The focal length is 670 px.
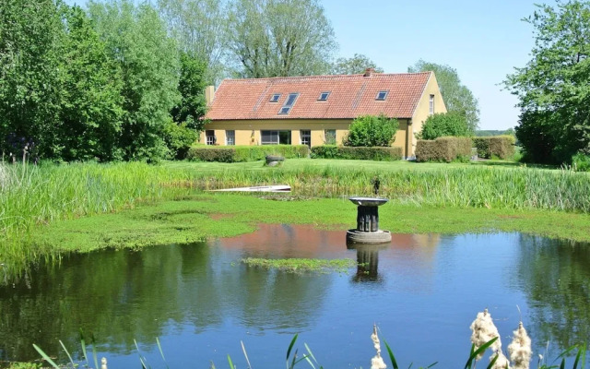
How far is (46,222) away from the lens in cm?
1494

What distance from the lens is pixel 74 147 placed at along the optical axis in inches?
1088

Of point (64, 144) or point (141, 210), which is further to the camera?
point (64, 144)

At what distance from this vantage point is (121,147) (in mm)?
30609

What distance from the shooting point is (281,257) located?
40.4ft

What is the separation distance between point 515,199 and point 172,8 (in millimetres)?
41523

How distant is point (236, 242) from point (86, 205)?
4.95 m

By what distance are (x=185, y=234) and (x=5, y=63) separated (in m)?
8.53

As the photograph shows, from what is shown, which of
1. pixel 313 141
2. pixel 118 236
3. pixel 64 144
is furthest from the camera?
pixel 313 141

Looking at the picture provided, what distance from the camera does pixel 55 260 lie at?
38.7 feet

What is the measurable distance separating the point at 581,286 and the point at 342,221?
729 cm

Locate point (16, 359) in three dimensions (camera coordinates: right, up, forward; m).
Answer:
(-2.94, -1.84, 7.03)

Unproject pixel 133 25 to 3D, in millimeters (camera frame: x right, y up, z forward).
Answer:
(-7136, 7014, 29406)

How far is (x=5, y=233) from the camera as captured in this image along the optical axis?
12.7 m

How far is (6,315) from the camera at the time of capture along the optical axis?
336 inches

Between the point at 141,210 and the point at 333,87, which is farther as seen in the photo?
the point at 333,87

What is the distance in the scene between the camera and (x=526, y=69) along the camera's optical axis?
35.5 metres

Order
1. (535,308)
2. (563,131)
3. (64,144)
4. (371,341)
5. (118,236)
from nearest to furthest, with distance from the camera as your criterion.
(371,341) → (535,308) → (118,236) → (64,144) → (563,131)

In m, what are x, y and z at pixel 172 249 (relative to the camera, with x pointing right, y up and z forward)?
(-2.41, -1.28, 13.13)

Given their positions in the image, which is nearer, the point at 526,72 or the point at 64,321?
the point at 64,321

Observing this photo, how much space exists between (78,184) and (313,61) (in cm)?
4315

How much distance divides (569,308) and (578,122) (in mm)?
24955

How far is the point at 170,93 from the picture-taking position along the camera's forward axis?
30.9 m
